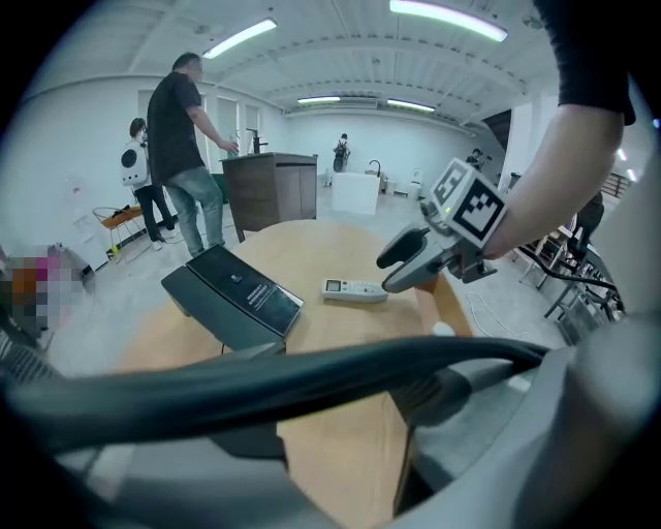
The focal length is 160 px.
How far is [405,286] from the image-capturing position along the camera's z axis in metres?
0.203

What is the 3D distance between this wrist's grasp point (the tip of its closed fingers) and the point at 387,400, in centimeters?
13.3

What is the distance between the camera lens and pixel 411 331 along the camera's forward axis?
0.236m

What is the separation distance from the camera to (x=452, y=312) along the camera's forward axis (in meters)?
0.367

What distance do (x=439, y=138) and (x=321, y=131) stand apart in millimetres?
3603

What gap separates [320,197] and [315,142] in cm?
275.7

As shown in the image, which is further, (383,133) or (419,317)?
(383,133)

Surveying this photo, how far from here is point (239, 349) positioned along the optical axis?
154 mm

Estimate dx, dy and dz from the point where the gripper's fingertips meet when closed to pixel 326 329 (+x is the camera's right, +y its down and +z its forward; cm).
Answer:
(-1.8, 4.4, 12.5)

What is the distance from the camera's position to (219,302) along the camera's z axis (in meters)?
0.179

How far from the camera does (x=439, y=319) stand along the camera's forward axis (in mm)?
407

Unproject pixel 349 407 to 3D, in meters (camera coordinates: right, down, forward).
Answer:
(0.019, 0.164, 0.145)

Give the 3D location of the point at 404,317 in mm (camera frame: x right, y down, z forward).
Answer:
(128, 91, 260)

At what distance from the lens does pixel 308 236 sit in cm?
50.5

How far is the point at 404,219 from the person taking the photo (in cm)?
233.9

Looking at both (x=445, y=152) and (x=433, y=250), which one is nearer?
(x=433, y=250)

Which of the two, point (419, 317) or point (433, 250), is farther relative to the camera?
point (419, 317)

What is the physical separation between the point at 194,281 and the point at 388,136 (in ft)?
18.169

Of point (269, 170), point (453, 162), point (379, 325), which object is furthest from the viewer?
point (269, 170)

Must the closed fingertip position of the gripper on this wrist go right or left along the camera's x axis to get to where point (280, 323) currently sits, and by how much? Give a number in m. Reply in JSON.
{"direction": "left", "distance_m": 0.081}

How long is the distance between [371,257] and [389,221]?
6.537ft

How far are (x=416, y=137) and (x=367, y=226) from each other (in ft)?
13.697

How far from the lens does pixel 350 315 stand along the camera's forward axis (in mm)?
260

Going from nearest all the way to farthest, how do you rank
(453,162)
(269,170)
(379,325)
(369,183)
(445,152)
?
1. (453,162)
2. (379,325)
3. (269,170)
4. (369,183)
5. (445,152)

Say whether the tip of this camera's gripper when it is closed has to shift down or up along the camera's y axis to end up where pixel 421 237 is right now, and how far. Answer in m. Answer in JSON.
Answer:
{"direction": "up", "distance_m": 0.101}

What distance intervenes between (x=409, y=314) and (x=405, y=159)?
5384mm

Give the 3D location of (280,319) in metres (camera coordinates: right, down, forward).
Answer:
(-0.074, 0.074, 0.206)
